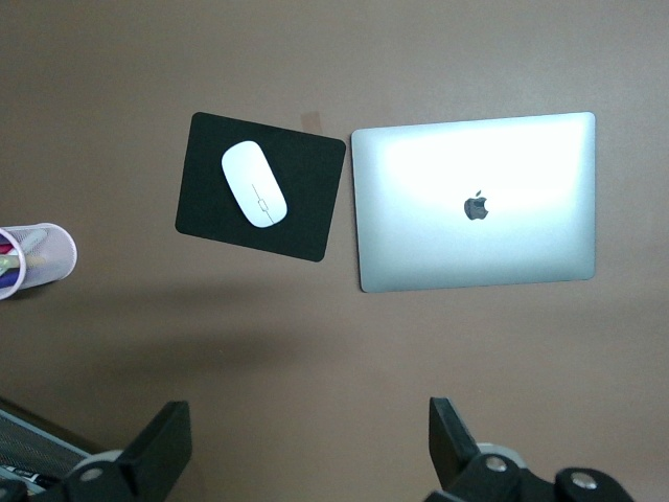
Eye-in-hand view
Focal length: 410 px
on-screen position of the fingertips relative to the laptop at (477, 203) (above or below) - Below
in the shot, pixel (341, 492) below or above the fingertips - Below
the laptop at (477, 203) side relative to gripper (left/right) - Right
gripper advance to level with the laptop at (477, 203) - 36 cm
